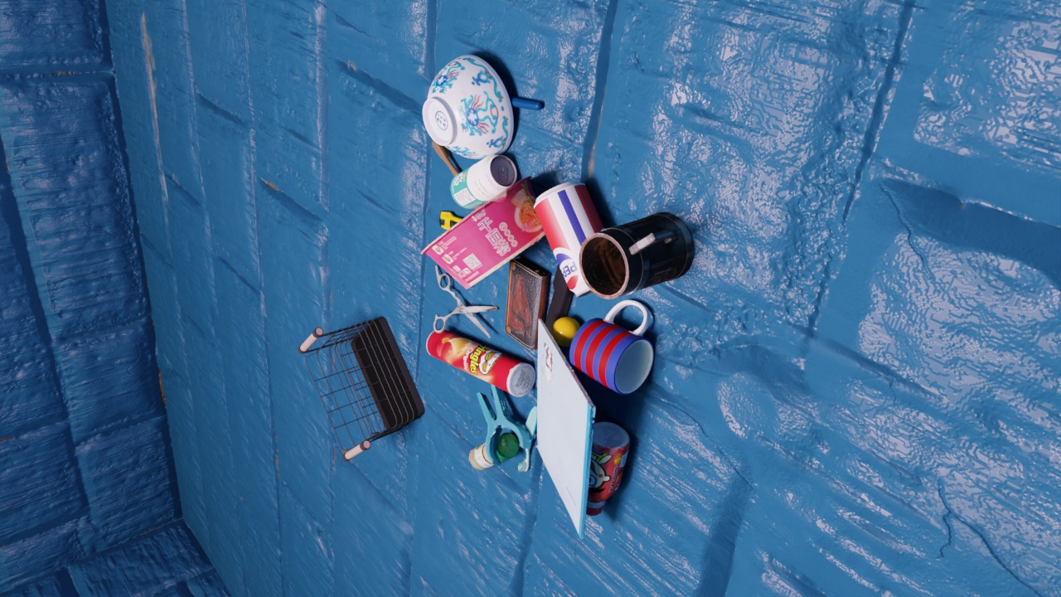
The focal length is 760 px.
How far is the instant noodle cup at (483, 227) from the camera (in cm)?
100.8
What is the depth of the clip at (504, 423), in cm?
117.4
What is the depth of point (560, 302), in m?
1.028
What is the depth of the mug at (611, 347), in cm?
94.7
